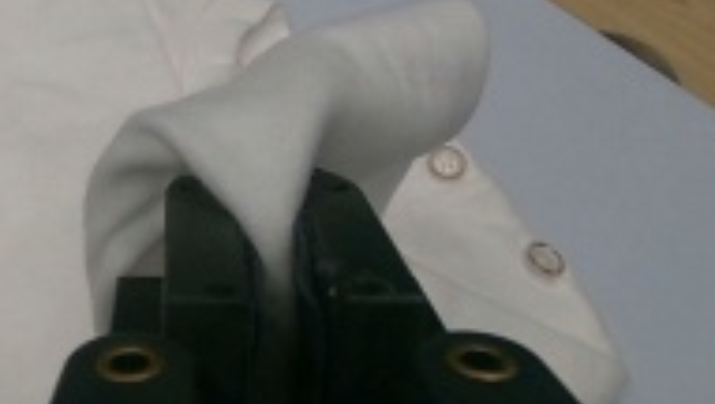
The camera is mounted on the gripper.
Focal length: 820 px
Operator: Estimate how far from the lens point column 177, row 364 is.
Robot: 0.071 m.
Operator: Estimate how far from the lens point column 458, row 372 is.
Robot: 0.075 m.
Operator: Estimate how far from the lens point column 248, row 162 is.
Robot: 0.107 m.
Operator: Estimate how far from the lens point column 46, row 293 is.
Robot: 0.216 m.
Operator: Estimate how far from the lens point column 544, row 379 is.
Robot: 0.075 m.
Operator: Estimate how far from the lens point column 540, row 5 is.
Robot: 0.352 m.
